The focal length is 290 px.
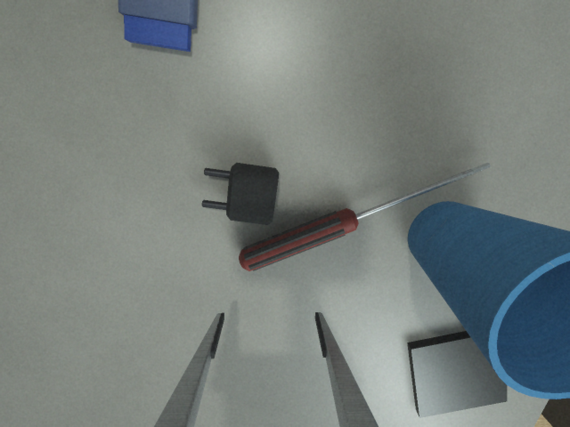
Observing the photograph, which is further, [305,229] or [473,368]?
[473,368]

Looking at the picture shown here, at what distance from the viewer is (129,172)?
17.6 centimetres

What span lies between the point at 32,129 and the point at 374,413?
31.1cm

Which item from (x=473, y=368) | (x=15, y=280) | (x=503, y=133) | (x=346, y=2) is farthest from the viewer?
(x=473, y=368)

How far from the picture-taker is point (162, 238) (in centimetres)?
18.9

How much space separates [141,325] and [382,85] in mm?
223

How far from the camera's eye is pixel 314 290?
0.203 m

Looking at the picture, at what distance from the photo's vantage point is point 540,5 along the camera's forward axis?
15.5 cm

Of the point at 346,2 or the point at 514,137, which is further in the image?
the point at 514,137

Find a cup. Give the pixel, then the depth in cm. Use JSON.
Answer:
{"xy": [492, 277], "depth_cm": 10.9}

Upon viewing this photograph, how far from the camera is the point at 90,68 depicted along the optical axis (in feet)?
0.522

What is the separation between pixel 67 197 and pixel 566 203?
1.035 ft

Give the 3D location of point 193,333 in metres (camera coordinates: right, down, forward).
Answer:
(-0.066, 0.087, 0.211)

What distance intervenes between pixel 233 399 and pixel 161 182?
177mm

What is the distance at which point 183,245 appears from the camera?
19.1 centimetres

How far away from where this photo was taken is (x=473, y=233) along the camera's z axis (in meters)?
0.134

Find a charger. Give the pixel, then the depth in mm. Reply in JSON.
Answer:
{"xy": [248, 193], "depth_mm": 160}

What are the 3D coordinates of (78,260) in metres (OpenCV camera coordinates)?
(-0.136, 0.031, 0.192)

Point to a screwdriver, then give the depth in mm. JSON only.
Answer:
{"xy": [324, 229], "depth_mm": 174}

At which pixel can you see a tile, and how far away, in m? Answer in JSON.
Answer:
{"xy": [451, 375], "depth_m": 0.219}

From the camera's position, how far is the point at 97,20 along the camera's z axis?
0.152 meters
